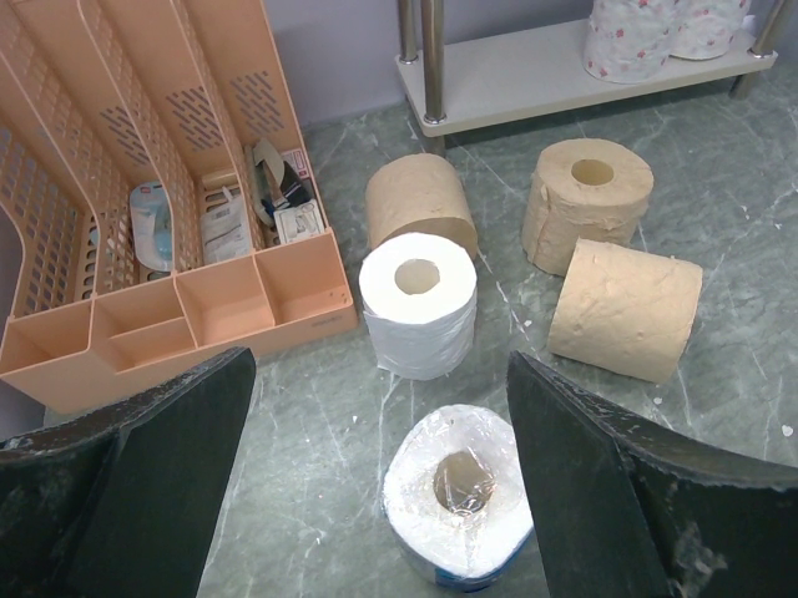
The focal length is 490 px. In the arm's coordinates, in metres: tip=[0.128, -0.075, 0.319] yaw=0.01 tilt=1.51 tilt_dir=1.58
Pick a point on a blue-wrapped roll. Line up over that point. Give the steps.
Blue-wrapped roll: pixel (464, 508)
Going straight down, the gripper lands at: (423, 519)
Offset right in the picture ≈ 0.027 m
Offset up in the picture ≈ 0.007 m
Picture right, in the arm's axes = (cos(yaw), sin(yaw)) = (cos(0.01), sin(0.01)) = (1.000, 0.010)
Picture up, in the arm's axes = (-sin(yaw), cos(yaw)) = (-0.010, 1.000)
Move = offset right × picture right + offset up × picture up = 0.027 × (1.000, 0.010) + 0.007 × (-0.010, 1.000) = (0.027, 0.007) m
New position = tip + move = (0.128, -0.075) + (0.027, 0.007) = (0.155, -0.068) m
Length of the move = √(0.027² + 0.007²) = 0.028 m
Lined up already (within 0.02 m)? 0.028 ≥ 0.02, so no
